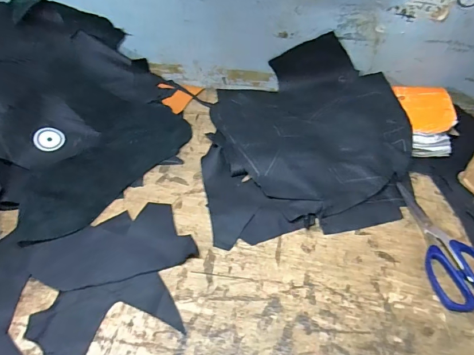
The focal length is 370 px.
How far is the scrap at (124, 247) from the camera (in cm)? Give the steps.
Opposite edges: (32, 276), (175, 226)
True size ≈ 18.9 cm
Size in the image = √((175 - 32)² + (276 - 226)²) = 151 px
Depth = focal length × true size / size in the image = 370 × 18.9 / 151 = 46.3 cm
